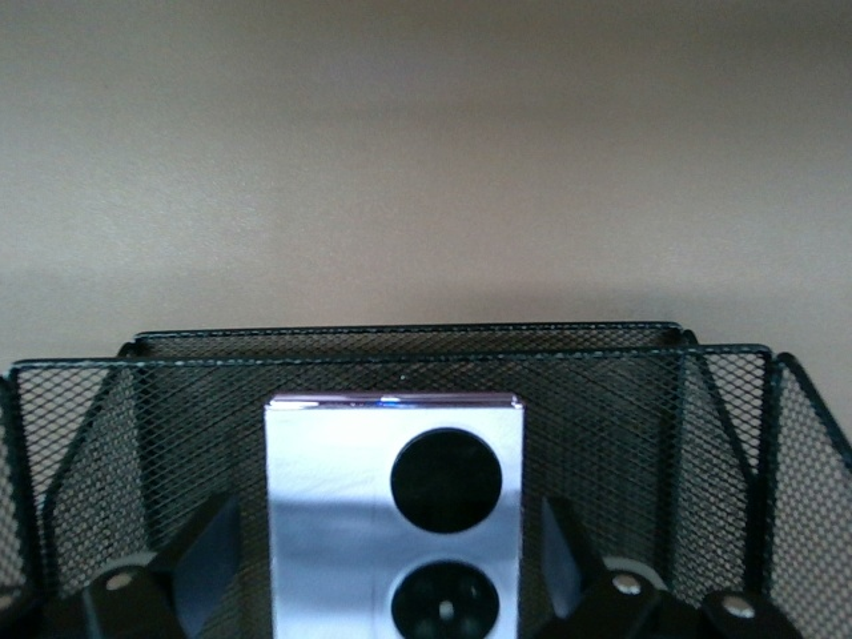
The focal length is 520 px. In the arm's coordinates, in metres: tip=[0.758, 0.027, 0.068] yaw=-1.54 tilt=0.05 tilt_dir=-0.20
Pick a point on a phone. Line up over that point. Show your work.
Phone: at (393, 514)
Spot straight below the gripper: (395, 509)
Error right in the picture ≈ 0.000 m
Error up in the picture ≈ 0.005 m
Picture right, in the arm's axes = (cos(yaw), sin(yaw)) = (cos(-1.54), sin(-1.54)) = (0.031, -1.000)
Picture up, in the arm's axes = (-sin(yaw), cos(yaw)) = (1.000, 0.031)
Move = error right × picture right + error up × picture up = 0.000 × (0.031, -1.000) + 0.005 × (1.000, 0.031) = (0.005, 0.000) m
Target = tip + move = (0.758, 0.027) + (0.005, 0.000) = (0.763, 0.027) m
Distance to move = √(0.005² + 0.000²) = 0.005 m
Lined up to begin with (within 0.02 m)? 0.005 < 0.02, so yes
